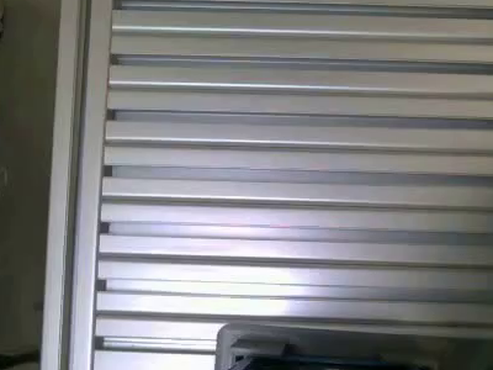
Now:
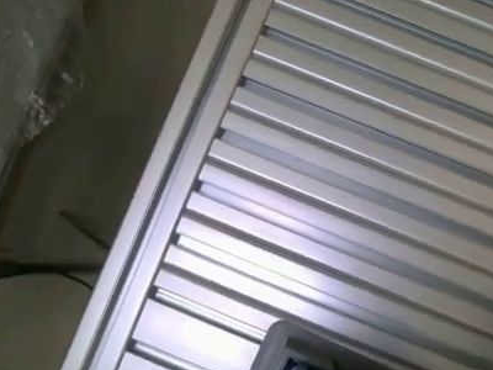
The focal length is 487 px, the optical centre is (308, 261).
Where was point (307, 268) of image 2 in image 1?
[236, 266]
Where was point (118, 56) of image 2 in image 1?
[33, 137]
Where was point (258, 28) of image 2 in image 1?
[107, 59]
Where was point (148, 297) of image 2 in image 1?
[95, 349]
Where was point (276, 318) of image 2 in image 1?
[223, 324]
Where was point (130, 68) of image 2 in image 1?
[48, 145]
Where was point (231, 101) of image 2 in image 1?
[106, 137]
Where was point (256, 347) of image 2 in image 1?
[213, 357]
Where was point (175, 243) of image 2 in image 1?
[104, 289]
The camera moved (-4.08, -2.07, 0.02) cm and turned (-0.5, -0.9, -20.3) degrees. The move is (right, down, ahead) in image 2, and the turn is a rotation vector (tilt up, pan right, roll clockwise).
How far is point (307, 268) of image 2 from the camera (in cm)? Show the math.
In image 1: (236, 266)
Lens distortion: small
With the camera's turn undone = (236, 266) rotated by (0.5, 0.9, 20.3) degrees = (247, 238)
Disparity in x = 247 - 307 = -60 px
Pixels from centre = 247 - 308 = -61 px
Depth = (focal length × move right - pixels from centre × move ahead) / disparity = (487 × (-4.08) - (-61) × 0.02) / (-60) = (-1986.96 - (-1.22)) / (-60) = -1985.74 / (-60) = 33.1 cm
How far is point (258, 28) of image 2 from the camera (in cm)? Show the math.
In image 1: (107, 59)
Lens distortion: small
With the camera's turn undone = (107, 59) rotated by (0.5, 0.9, 20.3) degrees = (198, -1)
Disparity in x = 198 - 258 = -60 px
Pixels from centre = 198 - 308 = -110 px
Depth = (focal length × move right - pixels from centre × move ahead) / disparity = (487 × (-4.08) - (-110) × 0.02) / (-60) = (-1986.96 - (-2.2)) / (-60) = -1984.76 / (-60) = 33.1 cm
